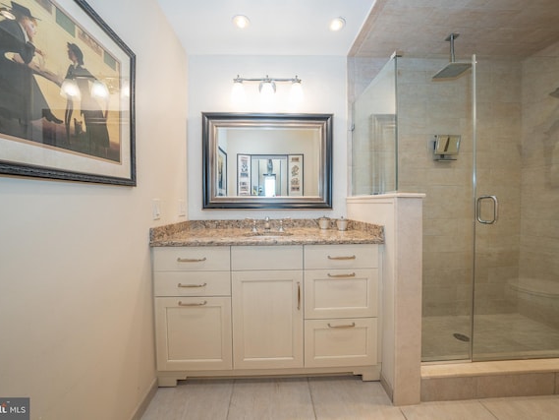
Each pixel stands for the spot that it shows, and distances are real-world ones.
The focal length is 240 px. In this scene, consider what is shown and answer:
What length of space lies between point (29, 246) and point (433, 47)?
2827 mm

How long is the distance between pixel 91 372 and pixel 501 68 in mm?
3487

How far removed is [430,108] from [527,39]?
79 centimetres

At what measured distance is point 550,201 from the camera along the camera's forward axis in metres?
1.99

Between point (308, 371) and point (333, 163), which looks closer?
point (308, 371)

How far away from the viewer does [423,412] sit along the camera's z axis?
1.36 meters

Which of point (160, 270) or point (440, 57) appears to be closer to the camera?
point (160, 270)

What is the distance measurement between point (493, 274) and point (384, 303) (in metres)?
1.36

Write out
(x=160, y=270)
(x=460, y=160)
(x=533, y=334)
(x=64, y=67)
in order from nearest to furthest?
(x=64, y=67), (x=160, y=270), (x=533, y=334), (x=460, y=160)

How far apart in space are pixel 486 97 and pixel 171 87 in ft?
8.56

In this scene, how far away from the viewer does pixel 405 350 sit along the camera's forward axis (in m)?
1.40

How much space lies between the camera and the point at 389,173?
1.70 meters

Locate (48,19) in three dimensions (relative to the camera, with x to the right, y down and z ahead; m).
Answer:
(-0.72, -0.60, 0.75)

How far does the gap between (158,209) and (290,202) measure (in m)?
1.07

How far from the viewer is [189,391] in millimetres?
1488

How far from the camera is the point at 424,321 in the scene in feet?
6.98

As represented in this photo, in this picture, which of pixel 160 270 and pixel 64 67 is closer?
pixel 64 67

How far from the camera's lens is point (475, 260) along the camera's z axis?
85.3 inches

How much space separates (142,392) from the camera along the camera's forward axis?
4.38 feet

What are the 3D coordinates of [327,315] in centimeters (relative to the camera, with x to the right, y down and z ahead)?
(30, 66, 153)

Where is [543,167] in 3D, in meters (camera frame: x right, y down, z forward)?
(2.15, -0.34, 2.01)

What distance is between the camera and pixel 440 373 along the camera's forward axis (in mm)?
1443

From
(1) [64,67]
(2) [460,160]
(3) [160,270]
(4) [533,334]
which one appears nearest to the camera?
(1) [64,67]
